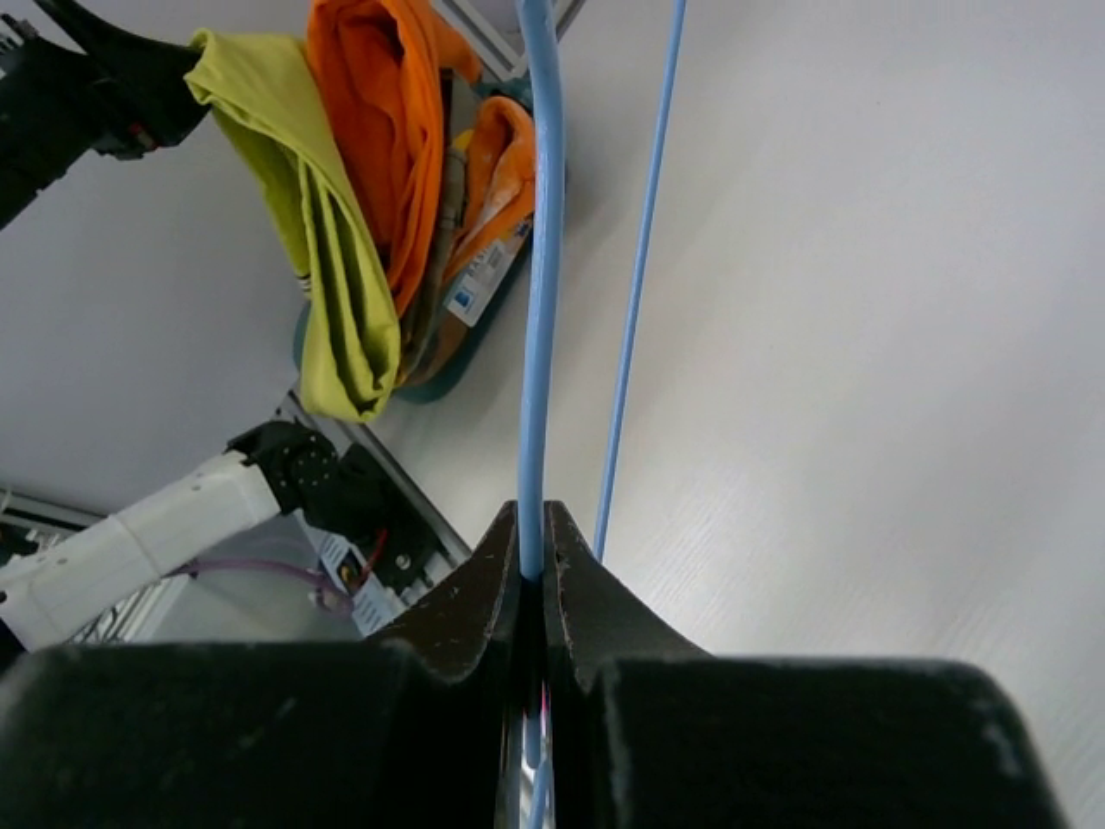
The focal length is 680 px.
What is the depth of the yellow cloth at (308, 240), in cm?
46.3
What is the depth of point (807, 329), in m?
0.47
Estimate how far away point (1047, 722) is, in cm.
31.9
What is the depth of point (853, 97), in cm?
52.5
